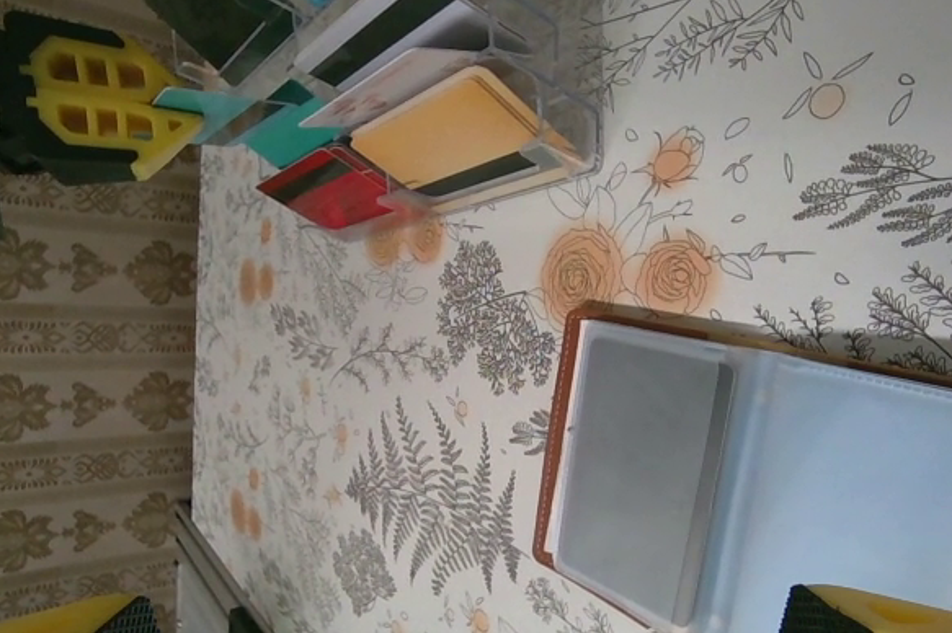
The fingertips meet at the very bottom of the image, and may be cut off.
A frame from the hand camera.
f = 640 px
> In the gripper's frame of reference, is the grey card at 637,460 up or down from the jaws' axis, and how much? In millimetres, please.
43 mm down
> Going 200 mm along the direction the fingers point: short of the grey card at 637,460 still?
nope
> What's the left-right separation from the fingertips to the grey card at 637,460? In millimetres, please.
58 mm to the right
